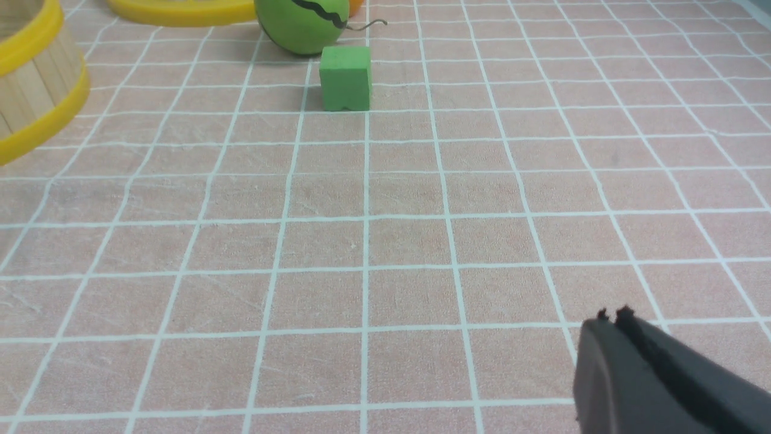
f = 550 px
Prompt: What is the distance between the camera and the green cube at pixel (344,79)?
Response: Roughly 387 mm from the viewpoint.

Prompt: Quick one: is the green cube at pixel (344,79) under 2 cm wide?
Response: no

